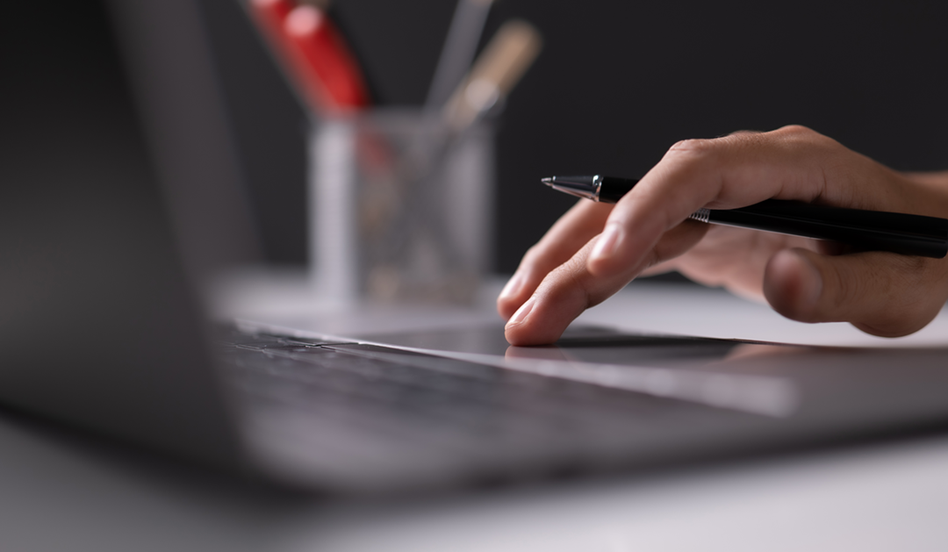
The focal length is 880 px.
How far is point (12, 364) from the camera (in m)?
0.195
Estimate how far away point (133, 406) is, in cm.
16.1
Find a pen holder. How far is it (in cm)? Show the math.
Pixel: (400, 208)
Opposite edges: (392, 111), (405, 301)
Size in pixels = √((405 - 392)² + (301 - 111)²) = 190 px
Actual size ≈ 9.8 cm
Distance from the camera = focal length · actual size / size in pixels = 880 · 9.8 / 190 = 45.4 cm
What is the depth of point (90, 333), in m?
0.174
